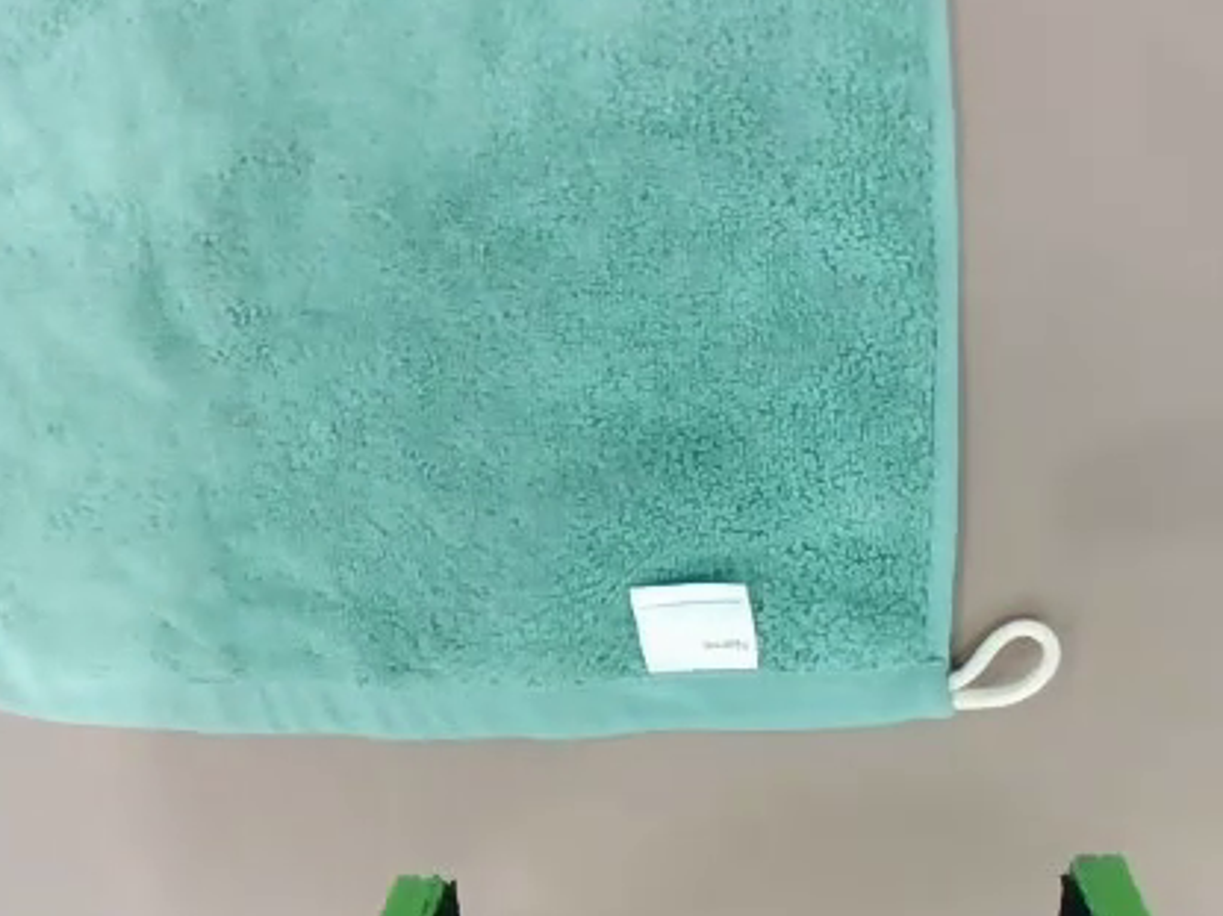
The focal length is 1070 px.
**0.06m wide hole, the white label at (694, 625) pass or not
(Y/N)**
Y

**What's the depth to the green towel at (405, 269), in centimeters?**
25.7

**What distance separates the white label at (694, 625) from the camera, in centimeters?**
29.2

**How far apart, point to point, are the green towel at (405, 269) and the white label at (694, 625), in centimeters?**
12.3

